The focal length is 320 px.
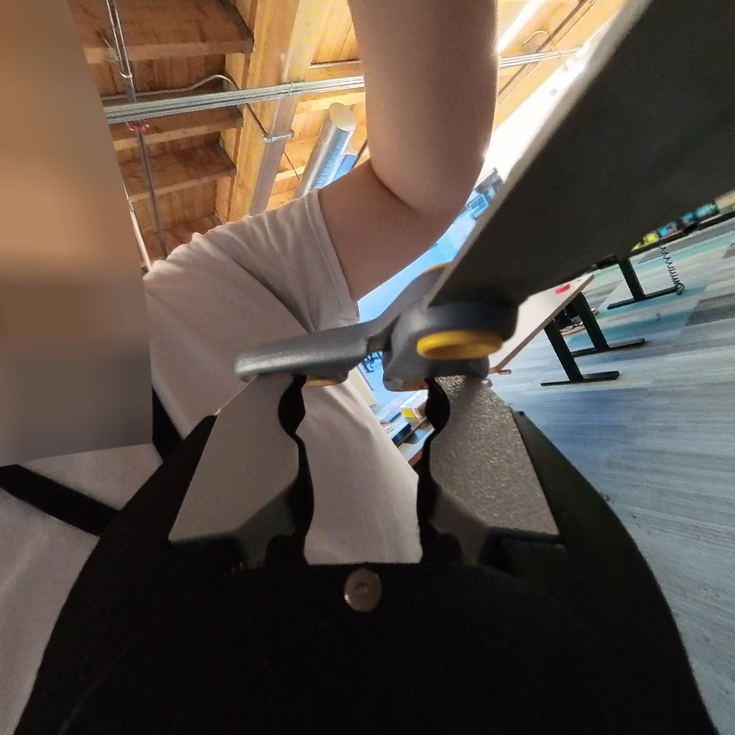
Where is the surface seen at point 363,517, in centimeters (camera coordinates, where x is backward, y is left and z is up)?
(-24.5, 0.3, -11.8)

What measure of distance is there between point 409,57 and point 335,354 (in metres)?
0.176

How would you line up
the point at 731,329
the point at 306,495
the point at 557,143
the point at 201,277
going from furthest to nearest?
the point at 731,329, the point at 201,277, the point at 306,495, the point at 557,143

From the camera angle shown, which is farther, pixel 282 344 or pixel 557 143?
pixel 282 344

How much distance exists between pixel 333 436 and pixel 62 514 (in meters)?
0.171

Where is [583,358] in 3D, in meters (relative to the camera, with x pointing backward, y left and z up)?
(-2.789, -1.904, 0.076)

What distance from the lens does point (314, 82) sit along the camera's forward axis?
89.13 inches

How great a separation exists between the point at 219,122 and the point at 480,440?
3422 mm

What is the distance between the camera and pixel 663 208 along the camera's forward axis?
44mm

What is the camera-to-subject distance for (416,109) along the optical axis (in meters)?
0.183

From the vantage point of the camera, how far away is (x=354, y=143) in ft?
13.744

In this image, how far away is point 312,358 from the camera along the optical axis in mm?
92

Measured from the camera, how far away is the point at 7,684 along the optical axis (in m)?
0.147

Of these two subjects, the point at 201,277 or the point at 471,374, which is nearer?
the point at 471,374

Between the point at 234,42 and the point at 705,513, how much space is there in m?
3.451

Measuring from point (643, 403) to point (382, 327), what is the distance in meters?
2.424

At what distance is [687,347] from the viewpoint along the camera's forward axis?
82.93 inches

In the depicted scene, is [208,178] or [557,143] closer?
[557,143]

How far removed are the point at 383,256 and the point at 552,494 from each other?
0.848 ft

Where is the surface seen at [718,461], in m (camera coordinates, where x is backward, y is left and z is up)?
(-1.323, -1.478, -0.398)

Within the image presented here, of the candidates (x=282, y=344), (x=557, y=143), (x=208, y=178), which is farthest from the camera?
(x=208, y=178)

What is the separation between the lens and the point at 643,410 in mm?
1812

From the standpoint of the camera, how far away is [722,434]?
4.674 ft
